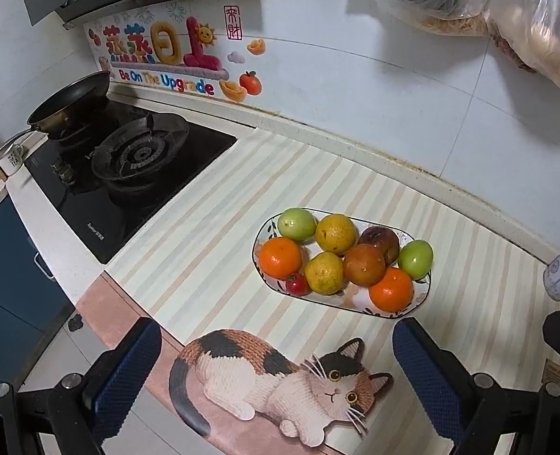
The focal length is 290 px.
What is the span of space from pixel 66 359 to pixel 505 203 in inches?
69.55

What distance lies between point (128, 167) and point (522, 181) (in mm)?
799

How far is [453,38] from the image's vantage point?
11.88 inches

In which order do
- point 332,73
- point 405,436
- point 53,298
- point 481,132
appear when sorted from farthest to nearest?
point 53,298 > point 332,73 > point 481,132 > point 405,436

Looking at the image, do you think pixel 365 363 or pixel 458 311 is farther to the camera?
pixel 458 311

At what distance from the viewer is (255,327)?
0.397m

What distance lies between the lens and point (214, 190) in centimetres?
55.9

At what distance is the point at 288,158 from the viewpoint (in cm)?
60.6

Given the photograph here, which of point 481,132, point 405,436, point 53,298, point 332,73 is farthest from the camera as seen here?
point 53,298

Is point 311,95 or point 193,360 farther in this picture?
point 311,95

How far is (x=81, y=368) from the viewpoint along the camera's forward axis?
1027 millimetres

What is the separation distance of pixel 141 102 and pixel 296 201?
0.693 metres

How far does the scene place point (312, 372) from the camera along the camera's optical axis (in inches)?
13.97

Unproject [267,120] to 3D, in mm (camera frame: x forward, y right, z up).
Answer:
(645, -27, 250)

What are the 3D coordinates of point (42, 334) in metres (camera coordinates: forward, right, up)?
(1.016, -1.197, -0.529)

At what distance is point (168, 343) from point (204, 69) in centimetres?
62.5

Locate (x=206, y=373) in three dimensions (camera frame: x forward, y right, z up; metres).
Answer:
(0.356, -0.101, -0.201)

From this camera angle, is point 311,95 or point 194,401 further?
point 311,95

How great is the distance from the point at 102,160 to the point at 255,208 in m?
0.398

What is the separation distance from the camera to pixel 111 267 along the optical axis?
461 mm

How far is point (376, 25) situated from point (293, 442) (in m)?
0.613

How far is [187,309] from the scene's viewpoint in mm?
416

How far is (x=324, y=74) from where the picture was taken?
0.488 metres
